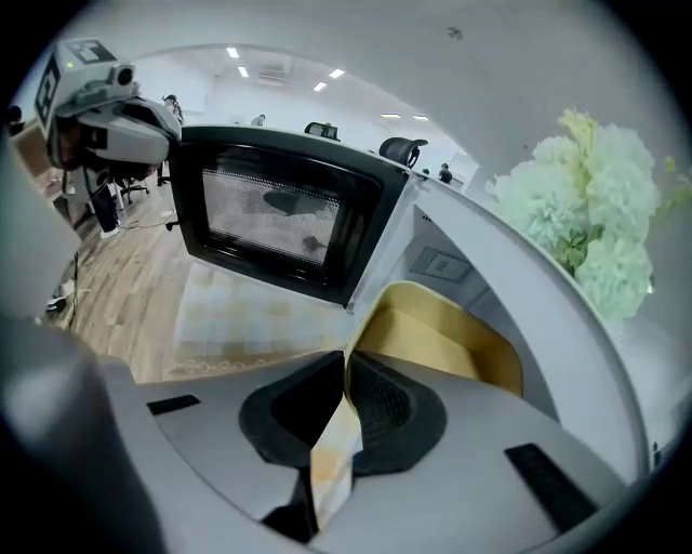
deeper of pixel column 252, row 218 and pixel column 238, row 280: pixel column 238, row 280
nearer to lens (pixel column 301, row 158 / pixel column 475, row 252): pixel column 475, row 252
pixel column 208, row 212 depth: 8.7 inches
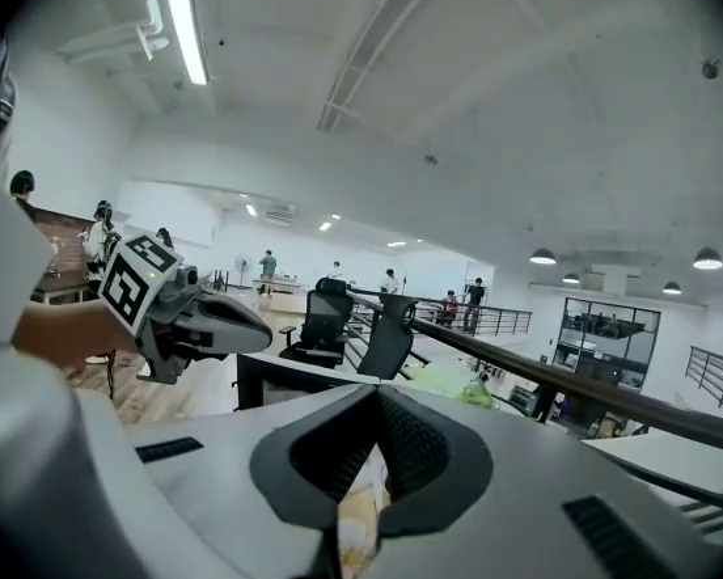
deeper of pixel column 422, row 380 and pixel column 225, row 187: pixel column 225, row 187
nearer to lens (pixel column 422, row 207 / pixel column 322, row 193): pixel column 322, row 193
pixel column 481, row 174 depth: 112.9 inches
